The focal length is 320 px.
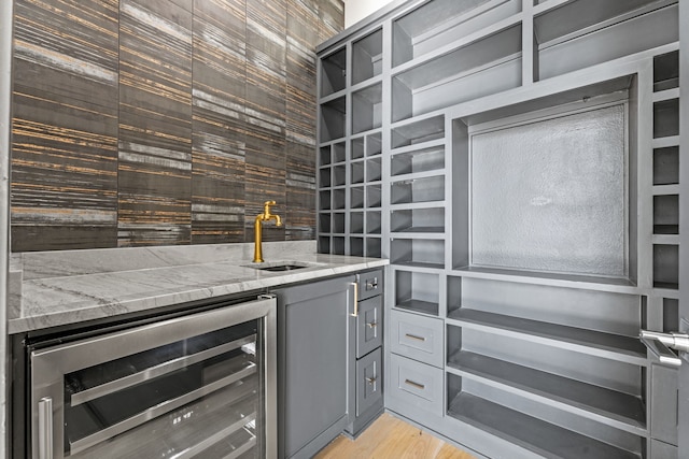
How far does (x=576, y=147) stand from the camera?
1690 millimetres

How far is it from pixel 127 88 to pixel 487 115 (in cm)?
188

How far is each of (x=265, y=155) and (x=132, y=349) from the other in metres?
1.48

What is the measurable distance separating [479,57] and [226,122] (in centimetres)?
158

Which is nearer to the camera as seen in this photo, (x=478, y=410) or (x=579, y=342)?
(x=579, y=342)

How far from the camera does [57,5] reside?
1.31 metres

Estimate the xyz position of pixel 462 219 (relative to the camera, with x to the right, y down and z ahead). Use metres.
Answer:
(0.74, -0.06, 1.98)

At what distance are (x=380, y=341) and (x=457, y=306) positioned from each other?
53cm

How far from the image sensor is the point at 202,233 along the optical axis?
1798 millimetres

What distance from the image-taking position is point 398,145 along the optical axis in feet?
7.14

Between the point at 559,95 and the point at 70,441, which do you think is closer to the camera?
the point at 70,441

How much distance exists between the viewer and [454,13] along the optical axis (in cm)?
204

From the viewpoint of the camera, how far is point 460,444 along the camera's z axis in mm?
1702

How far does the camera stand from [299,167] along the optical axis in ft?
7.86

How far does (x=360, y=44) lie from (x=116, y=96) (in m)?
1.65

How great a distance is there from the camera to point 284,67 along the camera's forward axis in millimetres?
2254

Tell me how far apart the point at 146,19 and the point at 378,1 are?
179 centimetres

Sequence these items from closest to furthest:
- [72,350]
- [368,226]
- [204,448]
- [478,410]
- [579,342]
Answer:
1. [72,350]
2. [204,448]
3. [579,342]
4. [478,410]
5. [368,226]

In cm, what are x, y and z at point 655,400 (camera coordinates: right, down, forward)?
(119, 65, 121)

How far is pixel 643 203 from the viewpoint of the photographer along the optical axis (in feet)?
4.09

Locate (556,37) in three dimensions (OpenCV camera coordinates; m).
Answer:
(1.16, -1.05, 1.72)

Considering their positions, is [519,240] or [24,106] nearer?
[24,106]

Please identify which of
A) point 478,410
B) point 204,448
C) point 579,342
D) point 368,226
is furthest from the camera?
point 368,226
